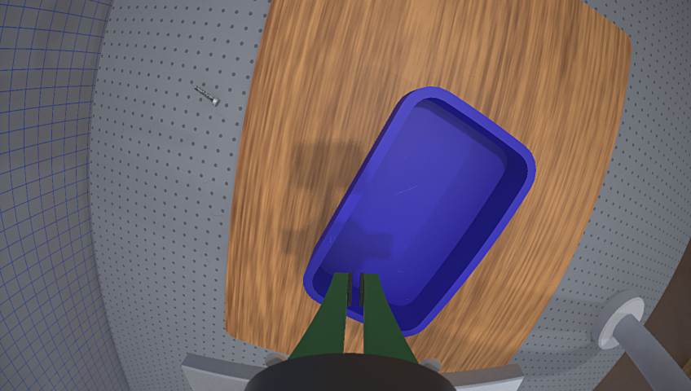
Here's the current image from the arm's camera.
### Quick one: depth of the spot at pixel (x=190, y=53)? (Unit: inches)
9.0 inches

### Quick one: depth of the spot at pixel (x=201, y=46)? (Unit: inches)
8.9 inches

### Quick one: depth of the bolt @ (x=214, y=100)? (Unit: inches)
9.2 inches

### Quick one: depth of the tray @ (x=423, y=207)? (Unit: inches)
9.8 inches

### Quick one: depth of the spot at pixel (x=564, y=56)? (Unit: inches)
7.9 inches

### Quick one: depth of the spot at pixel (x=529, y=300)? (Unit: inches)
10.7 inches

